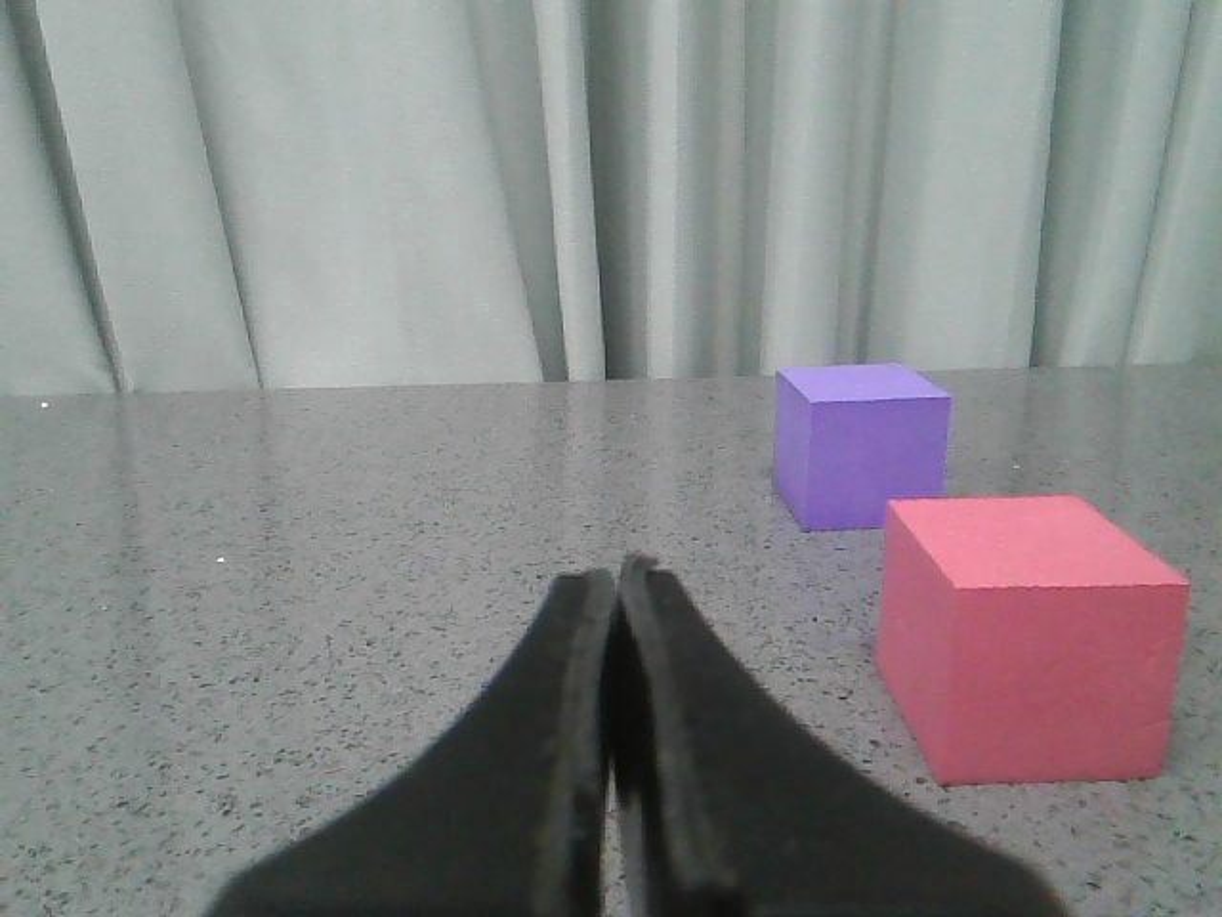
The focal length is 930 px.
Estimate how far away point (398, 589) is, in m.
0.367
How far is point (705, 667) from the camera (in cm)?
9.2
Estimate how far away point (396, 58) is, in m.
0.597
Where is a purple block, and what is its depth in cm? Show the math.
Pixel: (863, 430)
Edges: (776, 446), (946, 446)
Apparent size = 946 - 776 = 170 px
Physical size ~ 7.6 cm
Distance from the camera = focal length * physical size / apparent size = 930 * 7.6 / 170 = 41.6 cm
